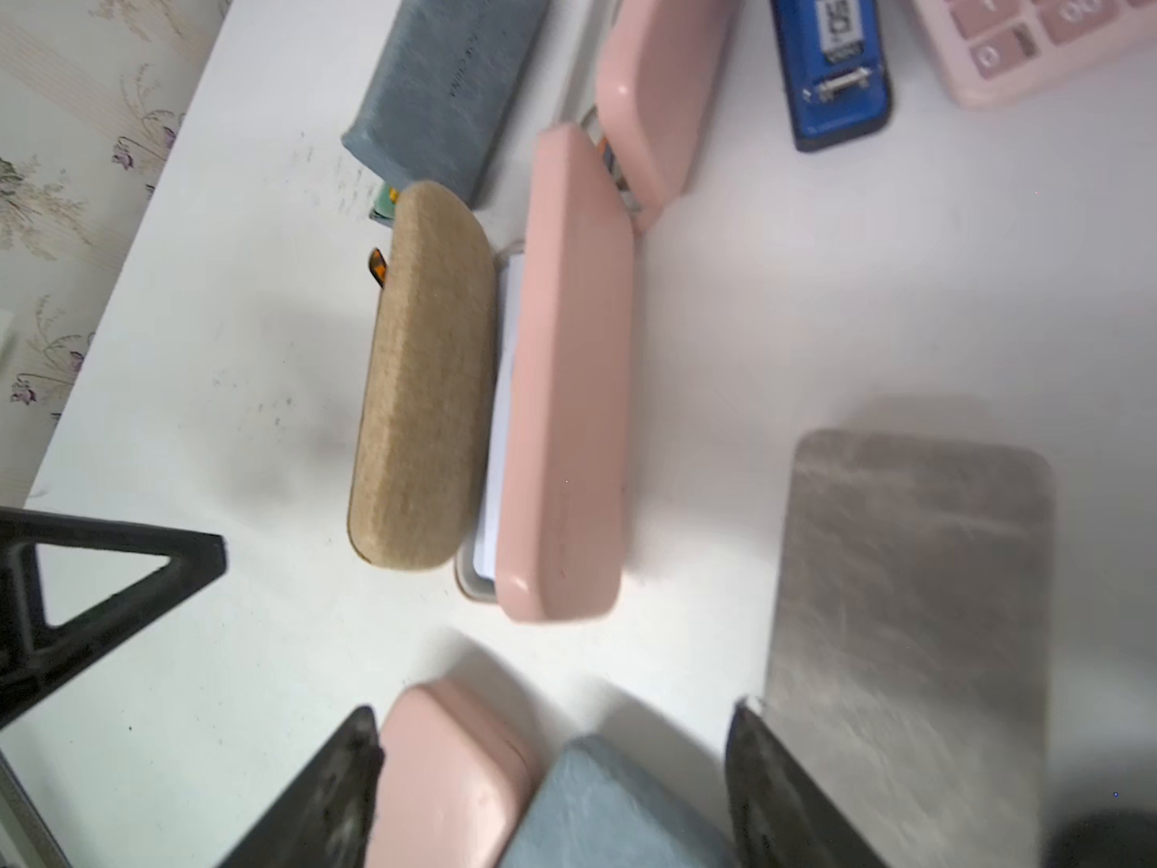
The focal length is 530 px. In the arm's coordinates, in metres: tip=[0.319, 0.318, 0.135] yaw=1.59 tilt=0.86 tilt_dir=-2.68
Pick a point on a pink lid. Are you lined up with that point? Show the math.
Pink lid: pixel (559, 560)
Spot straight below the gripper: (682, 668)
Error right in the image ≈ -0.022 m
Error up in the image ≈ 0.033 m
Image right, in the arm's axes = (cos(yaw), sin(yaw)) = (cos(1.59), sin(1.59)) = (-0.019, 1.000)
Image up, in the arm's axes = (-sin(yaw), cos(yaw)) = (-1.000, -0.019)
Move = error right · image right + error up · image up = -0.022 · (-0.019, 1.000) + 0.033 · (-1.000, -0.019) = (-0.033, -0.023) m
Goal = tip + move = (0.319, 0.318) + (-0.033, -0.023) = (0.286, 0.295) m
Length of the move = √((-0.033)² + (-0.023)²) = 0.040 m
Lined up (within 0.02 m)? 0.040 ≥ 0.02, so no
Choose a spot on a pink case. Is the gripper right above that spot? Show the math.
Pink case: pixel (459, 767)
Spot straight below the gripper: (682, 668)
Error right in the image ≈ -0.079 m
Error up in the image ≈ -0.033 m
Image right, in the arm's axes = (cos(yaw), sin(yaw)) = (cos(1.59), sin(1.59)) = (-0.019, 1.000)
Image up, in the arm's axes = (-sin(yaw), cos(yaw)) = (-1.000, -0.019)
Move = error right · image right + error up · image up = -0.079 · (-0.019, 1.000) + (-0.033) · (-1.000, -0.019) = (0.035, -0.078) m
Goal = tip + move = (0.319, 0.318) + (0.035, -0.078) = (0.354, 0.240) m
Length of the move = √(0.035² + (-0.078)²) = 0.085 m
Lined up (within 0.02 m)? 0.085 ≥ 0.02, so no
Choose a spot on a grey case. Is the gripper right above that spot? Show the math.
Grey case: pixel (437, 101)
Spot straight below the gripper: (682, 668)
Error right in the image ≈ -0.092 m
Error up in the image ≈ 0.245 m
Image right, in the arm's axes = (cos(yaw), sin(yaw)) = (cos(1.59), sin(1.59)) = (-0.019, 1.000)
Image up, in the arm's axes = (-sin(yaw), cos(yaw)) = (-1.000, -0.019)
Move = error right · image right + error up · image up = -0.092 · (-0.019, 1.000) + 0.245 · (-1.000, -0.019) = (-0.243, -0.097) m
Goal = tip + move = (0.319, 0.318) + (-0.243, -0.097) = (0.076, 0.221) m
Length of the move = √((-0.243)² + (-0.097)²) = 0.262 m
Lined up (within 0.02 m)? 0.262 ≥ 0.02, so no
